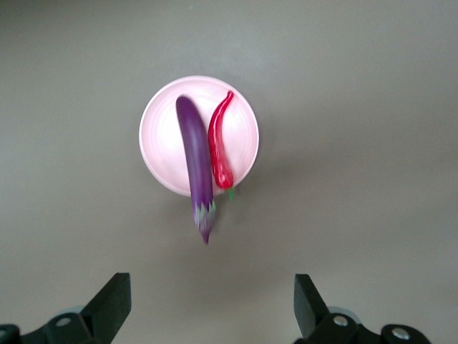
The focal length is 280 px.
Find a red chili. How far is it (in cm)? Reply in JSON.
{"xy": [223, 175], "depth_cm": 46.6}
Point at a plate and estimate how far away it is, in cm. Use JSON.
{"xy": [161, 141], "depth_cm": 47.8}
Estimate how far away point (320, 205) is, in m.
0.517
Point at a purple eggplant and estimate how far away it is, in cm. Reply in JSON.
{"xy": [193, 130], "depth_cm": 43.5}
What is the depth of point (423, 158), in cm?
49.7
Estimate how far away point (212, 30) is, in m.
0.443
